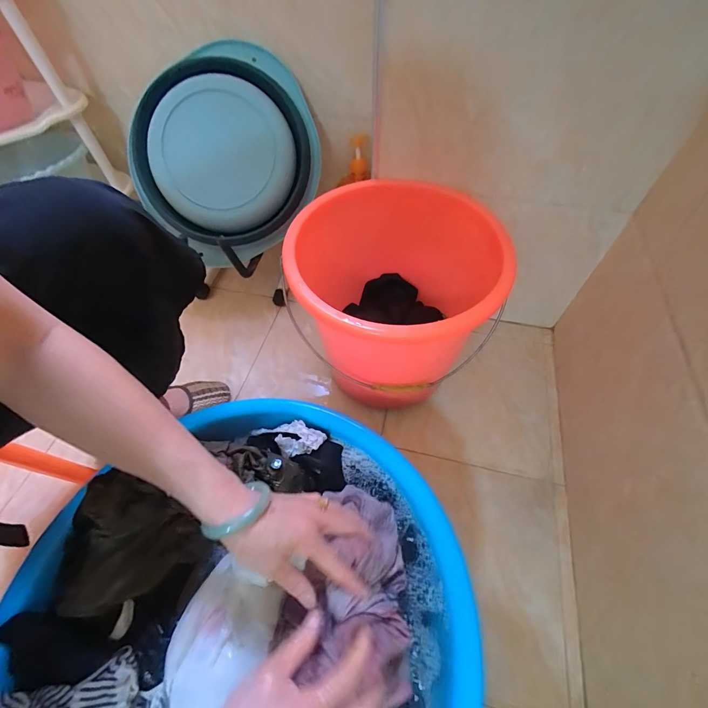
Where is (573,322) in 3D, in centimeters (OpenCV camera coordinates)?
(45.2, -6.5, 71.0)

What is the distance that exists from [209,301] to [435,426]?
0.592 meters

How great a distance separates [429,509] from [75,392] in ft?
1.249

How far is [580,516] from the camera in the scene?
551 millimetres

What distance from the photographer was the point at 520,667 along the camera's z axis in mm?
457

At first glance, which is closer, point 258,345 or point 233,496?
point 233,496

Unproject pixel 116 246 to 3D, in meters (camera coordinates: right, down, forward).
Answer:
(-0.239, -0.108, 0.349)

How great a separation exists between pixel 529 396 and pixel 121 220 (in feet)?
2.297

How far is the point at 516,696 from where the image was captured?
1.440ft

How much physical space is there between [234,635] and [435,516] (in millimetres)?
248

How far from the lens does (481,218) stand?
19.75 inches

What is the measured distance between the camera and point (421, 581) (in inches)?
15.06

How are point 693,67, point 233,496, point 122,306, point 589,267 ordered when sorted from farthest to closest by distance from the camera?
1. point 589,267
2. point 693,67
3. point 122,306
4. point 233,496

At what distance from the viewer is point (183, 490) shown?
30.7 centimetres

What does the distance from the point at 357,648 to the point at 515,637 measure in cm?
30.3

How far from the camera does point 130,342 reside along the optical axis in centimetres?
41.8

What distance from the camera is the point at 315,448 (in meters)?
0.450

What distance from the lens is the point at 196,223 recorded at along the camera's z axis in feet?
2.303

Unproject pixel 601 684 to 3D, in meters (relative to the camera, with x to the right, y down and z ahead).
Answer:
(0.305, 0.406, 0.424)

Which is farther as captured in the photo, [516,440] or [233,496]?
[516,440]

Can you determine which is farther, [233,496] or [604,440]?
[604,440]

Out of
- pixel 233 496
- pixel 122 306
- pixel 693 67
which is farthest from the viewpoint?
pixel 693 67

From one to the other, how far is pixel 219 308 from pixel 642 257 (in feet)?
2.704
